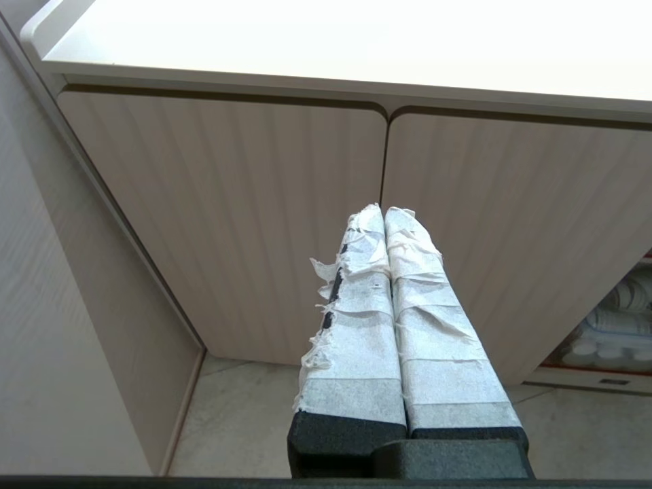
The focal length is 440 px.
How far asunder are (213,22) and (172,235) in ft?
1.215

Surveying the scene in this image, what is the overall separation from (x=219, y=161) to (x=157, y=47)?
0.159 m

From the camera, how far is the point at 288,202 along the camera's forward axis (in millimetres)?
681

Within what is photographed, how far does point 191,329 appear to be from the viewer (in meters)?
1.203

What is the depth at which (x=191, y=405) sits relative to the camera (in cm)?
124.6

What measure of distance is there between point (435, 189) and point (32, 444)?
0.697 metres

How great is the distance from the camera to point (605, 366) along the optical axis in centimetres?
113.5

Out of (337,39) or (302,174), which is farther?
(302,174)

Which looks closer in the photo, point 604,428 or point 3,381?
point 3,381

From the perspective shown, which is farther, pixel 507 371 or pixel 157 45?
pixel 507 371

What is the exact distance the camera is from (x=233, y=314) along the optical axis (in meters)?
1.034

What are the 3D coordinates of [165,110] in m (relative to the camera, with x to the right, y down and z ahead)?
(-0.198, -0.166, 0.562)

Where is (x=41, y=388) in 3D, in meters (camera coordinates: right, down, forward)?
(-0.423, 0.215, 0.675)

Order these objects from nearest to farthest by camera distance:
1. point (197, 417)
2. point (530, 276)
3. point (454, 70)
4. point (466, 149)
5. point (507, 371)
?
point (454, 70)
point (466, 149)
point (530, 276)
point (507, 371)
point (197, 417)

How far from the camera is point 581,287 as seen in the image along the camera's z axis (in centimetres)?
75.4

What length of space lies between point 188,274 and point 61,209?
279mm

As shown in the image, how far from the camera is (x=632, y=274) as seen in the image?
1.059m

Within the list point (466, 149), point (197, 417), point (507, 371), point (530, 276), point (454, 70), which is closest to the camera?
point (454, 70)

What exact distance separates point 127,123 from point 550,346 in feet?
3.008

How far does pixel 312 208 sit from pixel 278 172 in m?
0.086

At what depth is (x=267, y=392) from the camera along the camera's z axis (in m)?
1.258

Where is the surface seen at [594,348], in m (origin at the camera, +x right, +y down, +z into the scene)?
(0.681, 0.264, 1.084)

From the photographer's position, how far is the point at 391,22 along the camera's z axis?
56.7cm
